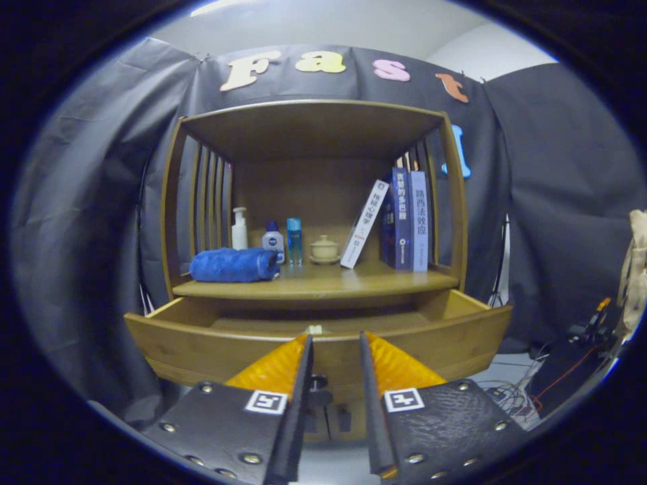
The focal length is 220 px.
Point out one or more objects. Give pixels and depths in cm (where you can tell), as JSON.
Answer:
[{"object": "pulled-out drawer", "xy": [320, 343]}, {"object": "desk", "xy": [320, 286], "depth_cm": 37.3}, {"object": "blue towel", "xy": [234, 265], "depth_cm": 39.4}]

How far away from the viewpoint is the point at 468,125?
743mm

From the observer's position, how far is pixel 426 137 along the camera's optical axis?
1.434 ft

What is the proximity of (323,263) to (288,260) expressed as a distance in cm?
12.5

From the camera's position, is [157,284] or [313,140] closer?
[313,140]

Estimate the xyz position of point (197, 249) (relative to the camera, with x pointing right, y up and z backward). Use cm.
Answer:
(-28.6, -1.5, -44.4)

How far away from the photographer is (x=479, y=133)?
0.742m

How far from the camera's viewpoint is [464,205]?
33.6 cm

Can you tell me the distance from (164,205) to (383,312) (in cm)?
52.0

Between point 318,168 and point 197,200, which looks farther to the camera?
point 318,168

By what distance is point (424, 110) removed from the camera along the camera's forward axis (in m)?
0.337

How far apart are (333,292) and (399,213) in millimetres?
268

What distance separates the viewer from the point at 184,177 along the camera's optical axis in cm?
68.3

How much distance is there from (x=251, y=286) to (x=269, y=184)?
432 millimetres

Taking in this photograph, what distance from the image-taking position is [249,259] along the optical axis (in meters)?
0.405

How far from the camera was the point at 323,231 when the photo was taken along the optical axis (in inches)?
27.23

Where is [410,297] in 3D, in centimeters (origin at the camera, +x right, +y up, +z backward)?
(20.9, -15.1, -48.8)
